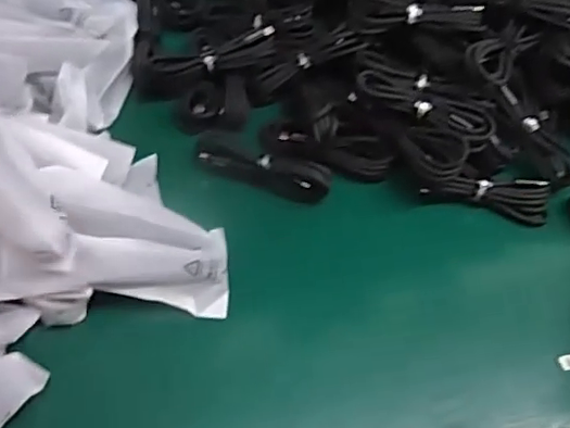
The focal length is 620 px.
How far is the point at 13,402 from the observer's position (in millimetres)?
373

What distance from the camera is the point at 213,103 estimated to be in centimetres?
51.3

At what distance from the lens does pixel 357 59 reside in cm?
51.2

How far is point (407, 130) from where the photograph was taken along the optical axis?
48.3cm

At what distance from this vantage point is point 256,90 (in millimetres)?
534

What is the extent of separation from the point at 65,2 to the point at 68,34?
5.8 cm

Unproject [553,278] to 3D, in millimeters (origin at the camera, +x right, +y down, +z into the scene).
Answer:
(201, 48, 466)

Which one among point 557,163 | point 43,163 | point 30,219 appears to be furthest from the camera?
point 557,163

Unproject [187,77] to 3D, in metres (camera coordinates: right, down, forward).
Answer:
(-0.085, -0.119, 0.535)

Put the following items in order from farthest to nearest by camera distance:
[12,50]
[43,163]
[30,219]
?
[12,50], [43,163], [30,219]

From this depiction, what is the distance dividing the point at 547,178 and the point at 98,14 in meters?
0.41

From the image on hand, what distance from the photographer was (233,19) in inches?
23.14

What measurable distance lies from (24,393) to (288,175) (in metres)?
0.24

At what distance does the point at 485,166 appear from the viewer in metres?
0.50

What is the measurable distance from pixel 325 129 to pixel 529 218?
7.14 inches

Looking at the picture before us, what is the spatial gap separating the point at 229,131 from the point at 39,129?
0.16 m

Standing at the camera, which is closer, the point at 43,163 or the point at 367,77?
the point at 43,163

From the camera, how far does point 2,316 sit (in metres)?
0.41

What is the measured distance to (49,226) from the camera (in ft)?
1.20

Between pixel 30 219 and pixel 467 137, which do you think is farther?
pixel 467 137

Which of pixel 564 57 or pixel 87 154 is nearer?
pixel 87 154

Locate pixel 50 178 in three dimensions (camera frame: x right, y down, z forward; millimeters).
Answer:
(-153, -23, 399)

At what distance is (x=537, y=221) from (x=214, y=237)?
259mm
